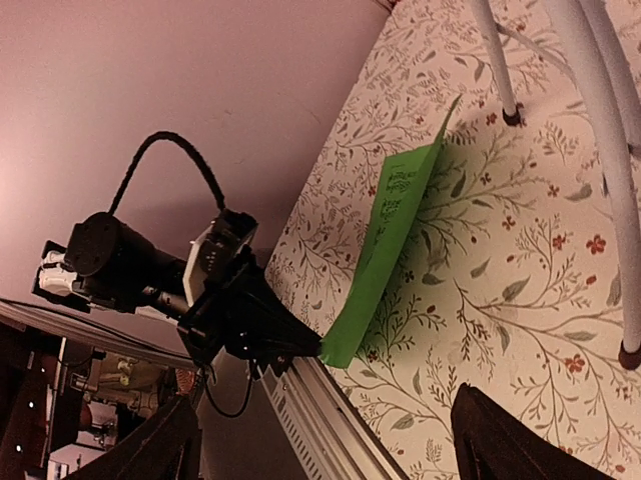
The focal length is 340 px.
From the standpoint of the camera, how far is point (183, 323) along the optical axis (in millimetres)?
245

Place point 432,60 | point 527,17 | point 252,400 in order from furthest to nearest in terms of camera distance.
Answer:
point 252,400 > point 432,60 > point 527,17

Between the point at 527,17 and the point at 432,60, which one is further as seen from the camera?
the point at 432,60

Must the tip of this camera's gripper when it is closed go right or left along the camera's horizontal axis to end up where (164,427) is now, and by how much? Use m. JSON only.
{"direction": "left", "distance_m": 0.043}

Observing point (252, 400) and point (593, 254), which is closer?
point (593, 254)

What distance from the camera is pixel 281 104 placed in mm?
707

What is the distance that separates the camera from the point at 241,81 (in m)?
0.655

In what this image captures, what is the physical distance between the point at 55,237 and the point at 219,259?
2.024ft

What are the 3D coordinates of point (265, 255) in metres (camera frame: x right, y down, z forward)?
(-0.134, 0.042, 0.809)

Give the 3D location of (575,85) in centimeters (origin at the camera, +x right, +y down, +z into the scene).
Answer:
(25.9, -15.6, 25.9)

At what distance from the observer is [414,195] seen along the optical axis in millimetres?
312

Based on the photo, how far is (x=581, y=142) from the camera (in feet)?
0.805

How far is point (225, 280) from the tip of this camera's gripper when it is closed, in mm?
192

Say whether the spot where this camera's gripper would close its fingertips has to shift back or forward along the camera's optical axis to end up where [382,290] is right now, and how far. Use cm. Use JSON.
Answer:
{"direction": "forward", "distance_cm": 20.8}

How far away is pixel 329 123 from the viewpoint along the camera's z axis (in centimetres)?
76.7

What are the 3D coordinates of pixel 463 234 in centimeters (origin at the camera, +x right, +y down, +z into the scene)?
(14.9, -0.4, 33.9)

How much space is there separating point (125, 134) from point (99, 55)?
0.585 feet

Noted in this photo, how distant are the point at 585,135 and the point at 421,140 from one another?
23.1cm

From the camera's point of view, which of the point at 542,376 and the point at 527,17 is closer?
the point at 542,376

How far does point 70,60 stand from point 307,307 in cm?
66.6

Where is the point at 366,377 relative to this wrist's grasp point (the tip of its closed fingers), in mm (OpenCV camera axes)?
(51, 114, 288)

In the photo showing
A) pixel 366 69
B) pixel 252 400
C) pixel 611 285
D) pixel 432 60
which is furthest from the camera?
pixel 366 69

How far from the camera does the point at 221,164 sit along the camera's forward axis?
697 mm

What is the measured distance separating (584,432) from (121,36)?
2.872ft

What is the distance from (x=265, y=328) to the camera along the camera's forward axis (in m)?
0.262

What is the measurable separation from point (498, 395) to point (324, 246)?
369 mm

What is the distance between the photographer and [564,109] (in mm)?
267
